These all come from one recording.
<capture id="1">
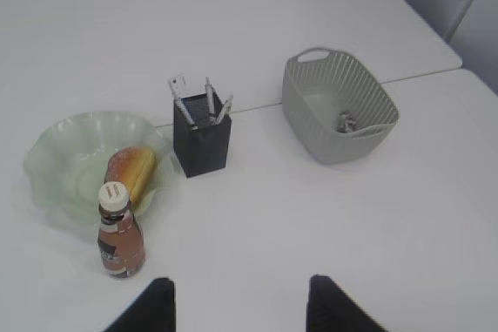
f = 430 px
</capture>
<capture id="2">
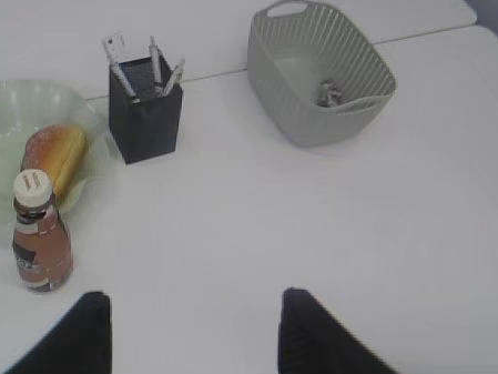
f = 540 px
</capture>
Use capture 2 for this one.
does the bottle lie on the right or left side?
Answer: left
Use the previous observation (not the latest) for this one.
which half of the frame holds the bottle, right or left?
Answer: left
